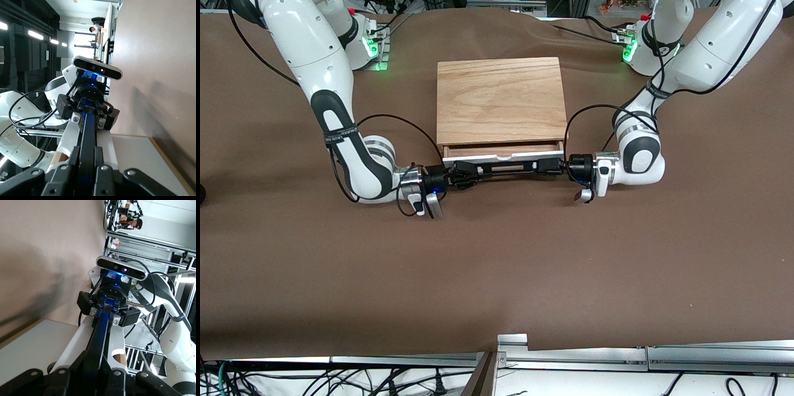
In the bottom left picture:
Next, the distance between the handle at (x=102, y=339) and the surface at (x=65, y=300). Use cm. 45.9 centimeters.
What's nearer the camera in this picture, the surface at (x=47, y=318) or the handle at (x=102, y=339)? The handle at (x=102, y=339).
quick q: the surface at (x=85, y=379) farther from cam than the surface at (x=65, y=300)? No.
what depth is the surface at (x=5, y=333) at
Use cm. 26.7 centimeters.
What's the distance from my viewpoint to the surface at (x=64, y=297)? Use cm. 56.5 centimeters.
